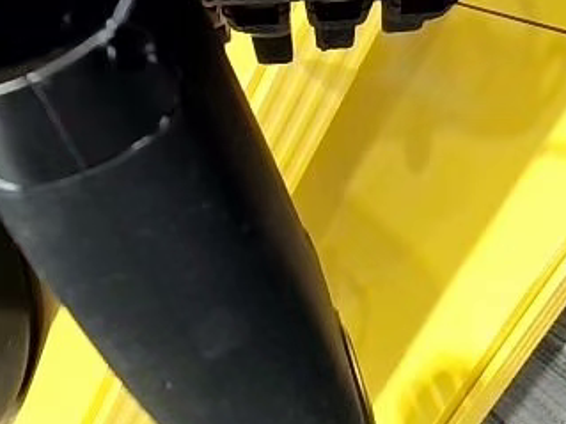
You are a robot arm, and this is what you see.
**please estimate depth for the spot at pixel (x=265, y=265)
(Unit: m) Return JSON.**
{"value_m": 0.075}

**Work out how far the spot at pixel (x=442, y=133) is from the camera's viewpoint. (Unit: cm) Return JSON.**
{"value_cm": 64.1}

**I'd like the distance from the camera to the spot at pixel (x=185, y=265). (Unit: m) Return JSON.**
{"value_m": 0.070}

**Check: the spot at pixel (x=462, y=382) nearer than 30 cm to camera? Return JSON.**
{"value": false}

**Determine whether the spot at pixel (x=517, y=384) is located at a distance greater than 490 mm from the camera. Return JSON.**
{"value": true}

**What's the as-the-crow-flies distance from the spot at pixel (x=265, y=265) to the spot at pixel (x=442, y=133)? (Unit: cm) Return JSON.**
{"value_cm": 60.6}

